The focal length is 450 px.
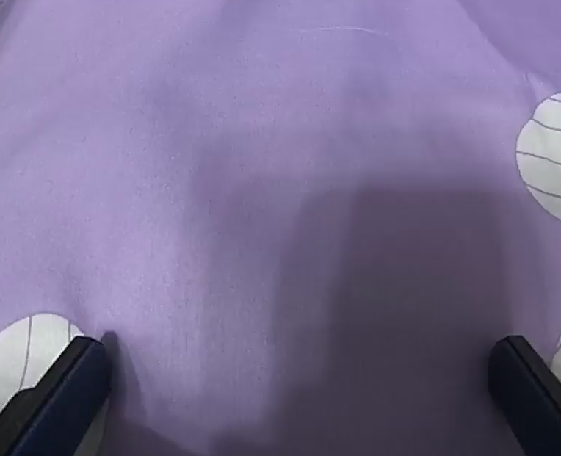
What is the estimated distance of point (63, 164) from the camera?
123 mm

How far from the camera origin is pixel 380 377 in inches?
3.46

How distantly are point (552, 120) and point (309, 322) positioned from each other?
10.1 cm

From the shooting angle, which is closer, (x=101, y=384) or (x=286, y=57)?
(x=101, y=384)

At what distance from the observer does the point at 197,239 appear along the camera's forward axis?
10.5cm

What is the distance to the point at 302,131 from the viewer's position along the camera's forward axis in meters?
0.12

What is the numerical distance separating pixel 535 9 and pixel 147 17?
0.577 ft

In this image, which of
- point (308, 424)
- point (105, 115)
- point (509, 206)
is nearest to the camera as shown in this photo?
point (308, 424)

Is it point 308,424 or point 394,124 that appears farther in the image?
point 394,124

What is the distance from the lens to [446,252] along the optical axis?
101 mm

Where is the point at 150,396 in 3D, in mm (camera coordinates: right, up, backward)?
(-27, -35, -87)

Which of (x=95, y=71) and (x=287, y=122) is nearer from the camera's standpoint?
(x=287, y=122)

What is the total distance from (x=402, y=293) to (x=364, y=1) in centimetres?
12.6

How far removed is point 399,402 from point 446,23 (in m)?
0.14

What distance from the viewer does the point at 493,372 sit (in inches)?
3.36

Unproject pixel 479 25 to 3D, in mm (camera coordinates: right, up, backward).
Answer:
(79, 81, -154)

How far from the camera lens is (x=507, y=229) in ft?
0.34

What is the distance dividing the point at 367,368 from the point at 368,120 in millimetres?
70

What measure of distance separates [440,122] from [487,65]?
1.55 inches

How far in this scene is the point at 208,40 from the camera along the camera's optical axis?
0.15m

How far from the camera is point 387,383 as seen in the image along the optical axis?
8.7 centimetres

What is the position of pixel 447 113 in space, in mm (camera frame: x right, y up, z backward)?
(50, 34, -125)

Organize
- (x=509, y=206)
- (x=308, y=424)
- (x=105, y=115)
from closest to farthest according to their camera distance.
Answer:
(x=308, y=424)
(x=509, y=206)
(x=105, y=115)
